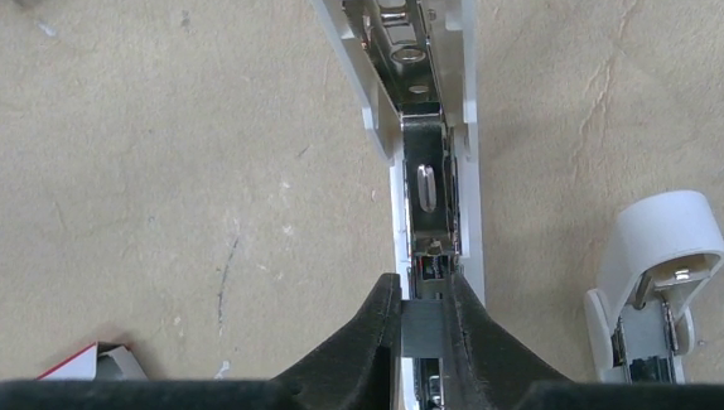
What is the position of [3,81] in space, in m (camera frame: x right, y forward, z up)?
(-0.130, 0.219, 0.045)

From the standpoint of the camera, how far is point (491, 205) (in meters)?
0.186

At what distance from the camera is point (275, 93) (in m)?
0.199

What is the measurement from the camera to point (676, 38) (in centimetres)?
17.2

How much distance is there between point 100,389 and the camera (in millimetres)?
36

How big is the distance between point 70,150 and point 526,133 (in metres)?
0.166

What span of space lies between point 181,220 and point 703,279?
6.75 inches

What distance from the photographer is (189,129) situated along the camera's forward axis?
8.11 inches

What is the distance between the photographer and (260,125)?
20.1cm

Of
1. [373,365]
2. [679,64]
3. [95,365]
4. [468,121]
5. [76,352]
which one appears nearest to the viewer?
[373,365]

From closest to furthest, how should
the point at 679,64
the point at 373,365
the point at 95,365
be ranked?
the point at 373,365
the point at 679,64
the point at 95,365

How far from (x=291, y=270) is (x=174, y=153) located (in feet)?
0.196

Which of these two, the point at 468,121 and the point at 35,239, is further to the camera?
the point at 35,239

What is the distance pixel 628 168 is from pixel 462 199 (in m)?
0.061

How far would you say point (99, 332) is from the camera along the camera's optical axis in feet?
0.712

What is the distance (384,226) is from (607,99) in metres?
0.088

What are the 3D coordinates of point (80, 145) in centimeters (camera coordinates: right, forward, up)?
(-10.2, 21.5, 2.1)

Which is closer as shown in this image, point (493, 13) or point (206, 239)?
point (493, 13)

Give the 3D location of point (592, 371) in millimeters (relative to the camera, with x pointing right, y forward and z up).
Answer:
(81, 182, -58)

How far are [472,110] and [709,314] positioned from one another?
114 millimetres

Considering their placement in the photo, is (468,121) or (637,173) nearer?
(468,121)

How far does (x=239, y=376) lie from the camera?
0.207 metres

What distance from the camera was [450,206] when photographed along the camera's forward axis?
0.508 feet
